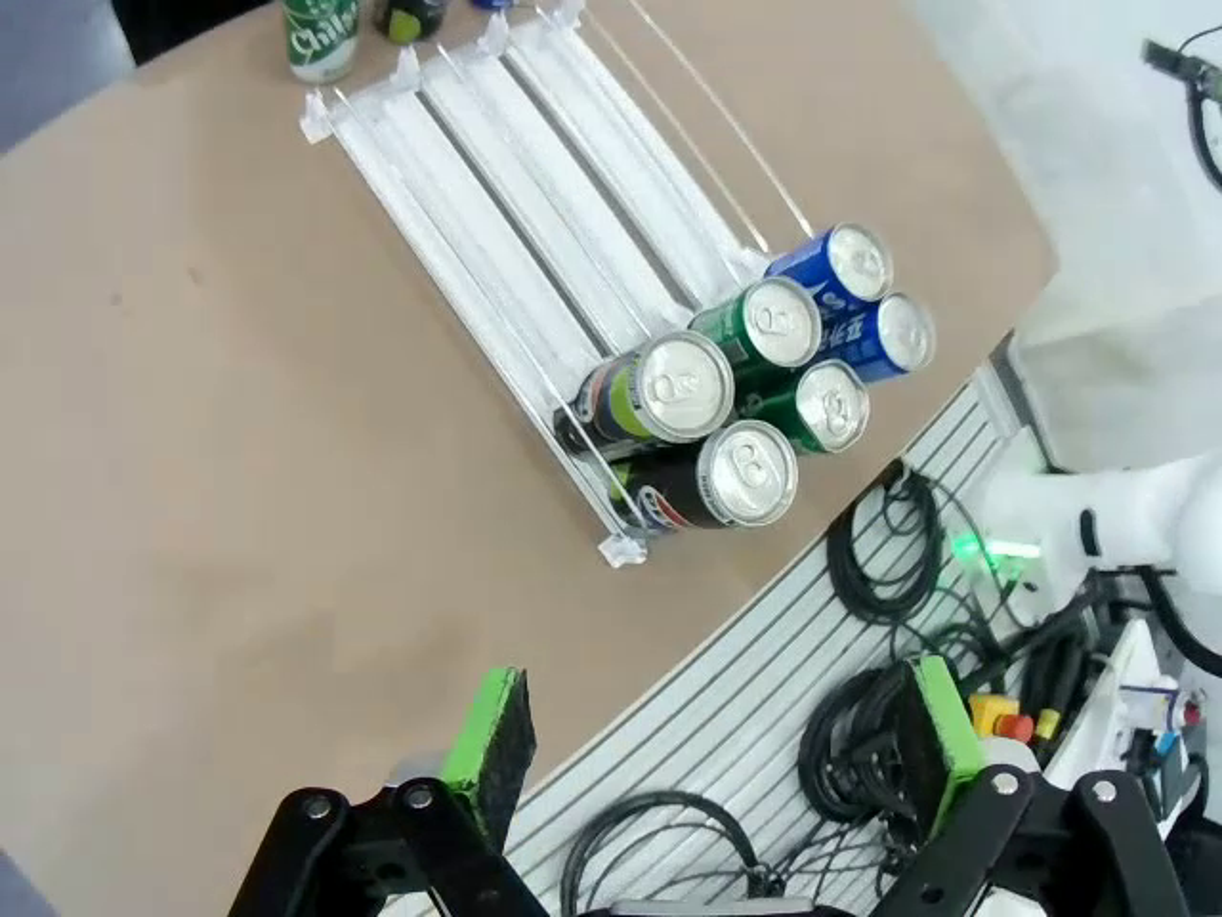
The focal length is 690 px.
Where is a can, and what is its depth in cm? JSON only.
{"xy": [728, 482], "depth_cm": 33.7}
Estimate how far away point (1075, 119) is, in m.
1.23
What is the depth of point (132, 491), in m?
0.36
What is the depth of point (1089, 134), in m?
1.22
